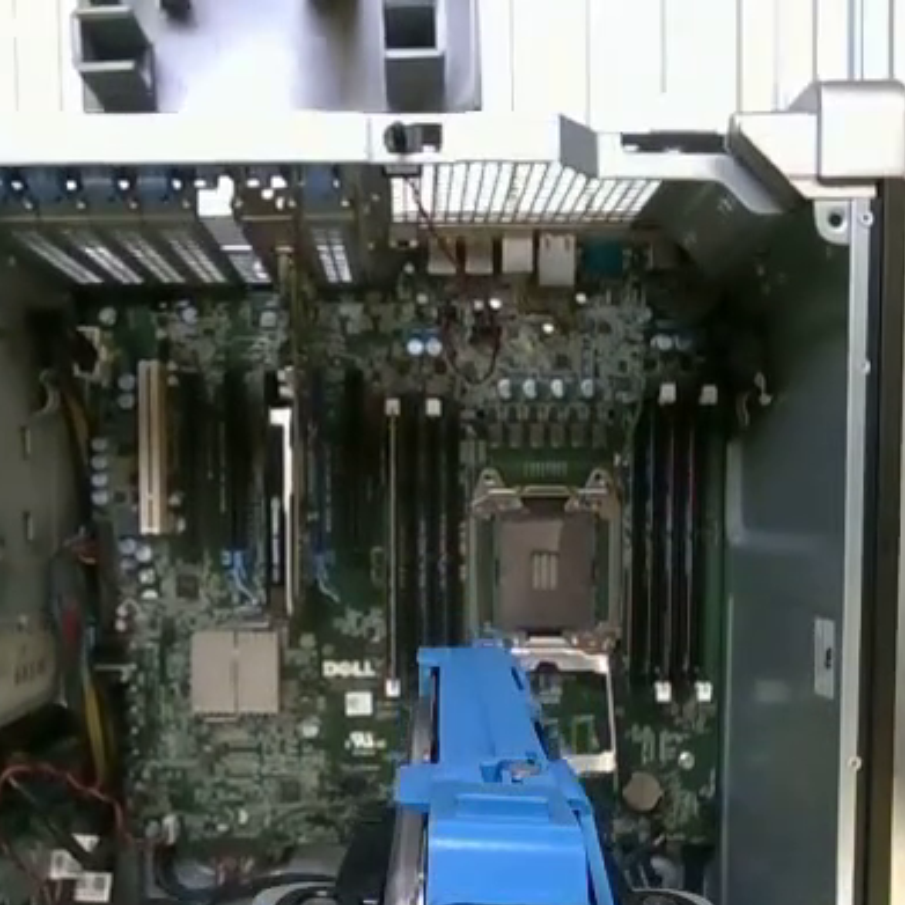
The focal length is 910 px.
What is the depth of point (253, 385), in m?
0.458
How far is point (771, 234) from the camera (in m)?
0.345
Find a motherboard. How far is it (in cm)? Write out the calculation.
Location: (341, 480)
Edges: (109, 572), (719, 544)
Apparent size = √((719 - 109)² + (572 - 544)²) = 611 px
Real size ≈ 31.2 cm
Depth = focal length × real size / apparent size = 910 × 31.2 / 611 = 46.5 cm
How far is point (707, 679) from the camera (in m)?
0.458
